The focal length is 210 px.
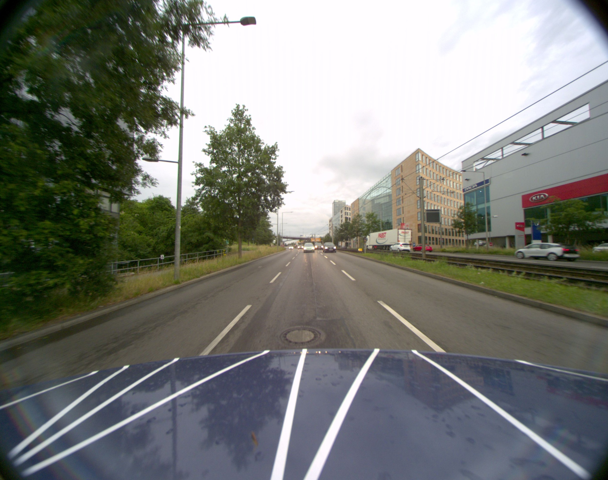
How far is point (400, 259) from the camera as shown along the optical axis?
48.5 ft

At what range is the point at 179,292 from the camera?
7.60 meters

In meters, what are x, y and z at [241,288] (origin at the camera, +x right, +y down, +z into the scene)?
(-2.39, 1.74, 7.97)

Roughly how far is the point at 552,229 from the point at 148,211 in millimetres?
58450

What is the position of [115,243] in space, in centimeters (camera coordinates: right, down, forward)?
(-531, 4, 597)

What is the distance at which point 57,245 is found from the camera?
4.55 m

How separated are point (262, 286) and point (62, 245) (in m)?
5.55

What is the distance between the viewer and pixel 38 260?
3.96 m

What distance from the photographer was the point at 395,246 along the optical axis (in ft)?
109

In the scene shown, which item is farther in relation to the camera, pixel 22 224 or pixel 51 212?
pixel 51 212

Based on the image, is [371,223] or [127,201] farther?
[371,223]

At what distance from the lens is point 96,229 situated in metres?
4.91

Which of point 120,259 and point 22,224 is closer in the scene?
point 22,224

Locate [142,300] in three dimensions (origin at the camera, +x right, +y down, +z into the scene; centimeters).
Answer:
(-477, 169, 624)

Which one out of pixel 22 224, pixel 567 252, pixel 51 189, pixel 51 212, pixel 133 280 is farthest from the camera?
pixel 567 252

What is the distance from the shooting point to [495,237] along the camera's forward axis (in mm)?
42697

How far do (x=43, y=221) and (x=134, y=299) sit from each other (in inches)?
105

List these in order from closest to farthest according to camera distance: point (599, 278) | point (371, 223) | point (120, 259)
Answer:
point (120, 259) → point (599, 278) → point (371, 223)

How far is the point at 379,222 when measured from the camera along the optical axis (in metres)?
65.4

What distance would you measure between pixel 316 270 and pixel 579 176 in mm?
37813

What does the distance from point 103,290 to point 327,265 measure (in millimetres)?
11525

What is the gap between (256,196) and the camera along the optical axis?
712 inches

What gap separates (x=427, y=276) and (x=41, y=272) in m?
11.5
